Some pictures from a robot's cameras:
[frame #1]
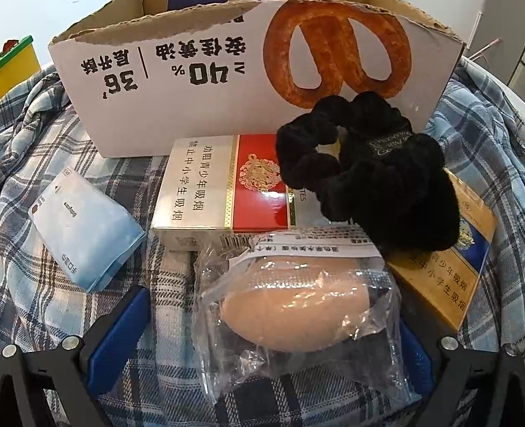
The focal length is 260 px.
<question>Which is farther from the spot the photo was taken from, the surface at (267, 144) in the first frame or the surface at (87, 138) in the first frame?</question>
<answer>The surface at (87, 138) in the first frame</answer>
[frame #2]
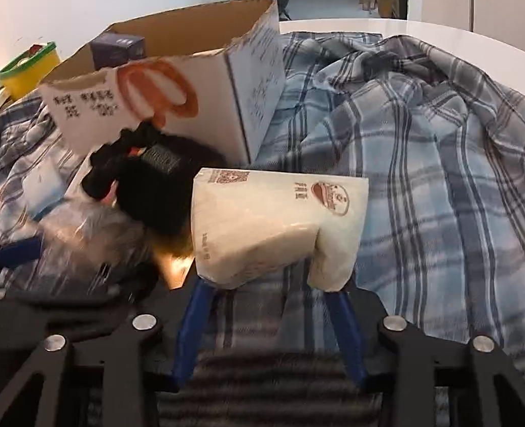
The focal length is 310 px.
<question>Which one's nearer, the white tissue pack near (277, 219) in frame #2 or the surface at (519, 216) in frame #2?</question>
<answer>The white tissue pack near (277, 219) in frame #2</answer>
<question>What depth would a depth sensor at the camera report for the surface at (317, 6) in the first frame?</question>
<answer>~7.5 cm</answer>
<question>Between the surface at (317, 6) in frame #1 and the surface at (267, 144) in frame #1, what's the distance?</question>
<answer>~6.9 cm</answer>
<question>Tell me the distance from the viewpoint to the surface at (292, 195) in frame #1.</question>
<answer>~10.6 cm</answer>
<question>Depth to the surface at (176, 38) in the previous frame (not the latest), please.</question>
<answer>~8.7 cm</answer>
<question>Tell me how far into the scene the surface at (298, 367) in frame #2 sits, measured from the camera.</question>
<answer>~11.1 cm</answer>
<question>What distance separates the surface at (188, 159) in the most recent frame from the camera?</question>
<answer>~16.9 cm</answer>
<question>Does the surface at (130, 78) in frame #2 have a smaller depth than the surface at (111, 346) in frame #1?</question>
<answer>No</answer>
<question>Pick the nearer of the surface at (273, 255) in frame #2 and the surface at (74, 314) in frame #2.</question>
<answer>The surface at (273, 255) in frame #2</answer>
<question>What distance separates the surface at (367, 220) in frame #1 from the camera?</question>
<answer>~7.8 cm</answer>
